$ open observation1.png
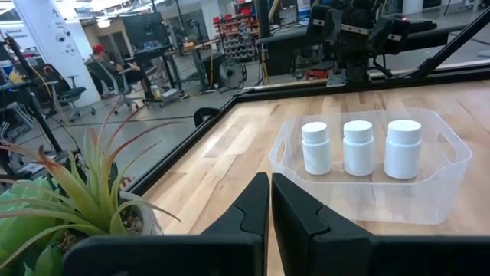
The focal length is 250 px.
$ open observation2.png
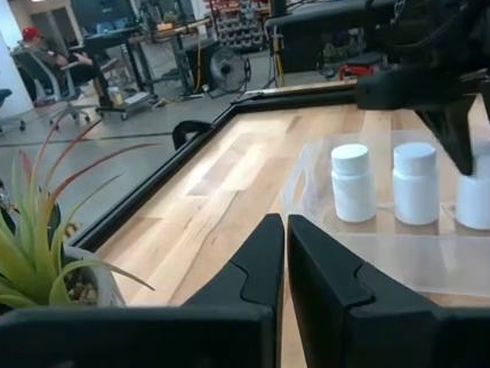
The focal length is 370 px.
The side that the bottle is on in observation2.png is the right.
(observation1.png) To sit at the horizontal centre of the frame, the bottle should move left.
